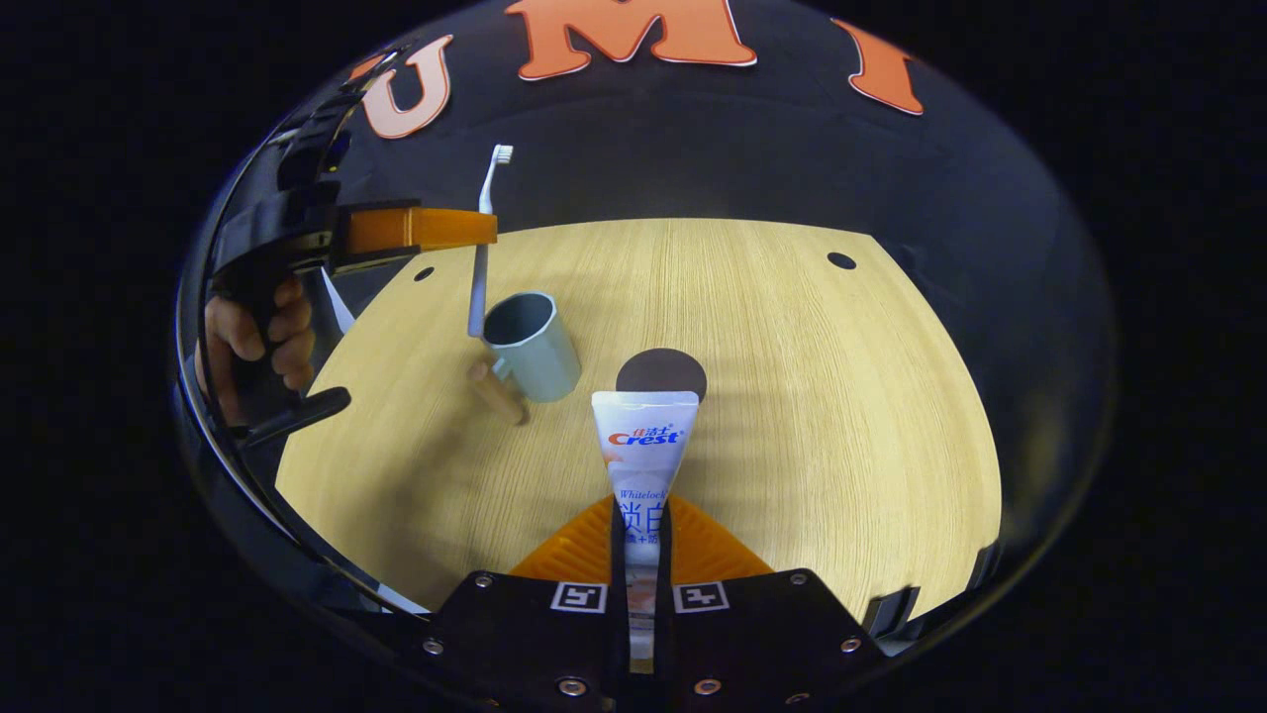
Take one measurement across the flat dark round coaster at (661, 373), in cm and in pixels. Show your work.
True size ≈ 9.0 cm
Edges: (622, 366), (705, 378)
Apparent size = √((705 - 622)² + (378 - 366)²) = 84 px
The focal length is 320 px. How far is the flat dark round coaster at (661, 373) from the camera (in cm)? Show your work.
Depth = focal length · true size / apparent size = 320 · 9.0 / 84 = 34.3 cm
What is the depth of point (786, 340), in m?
0.34
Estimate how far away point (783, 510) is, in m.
0.22
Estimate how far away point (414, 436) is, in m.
0.32
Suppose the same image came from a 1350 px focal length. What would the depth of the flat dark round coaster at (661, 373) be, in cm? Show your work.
Depth = focal length · true size / apparent size = 1350 · 9.0 / 84 = 144.6 cm
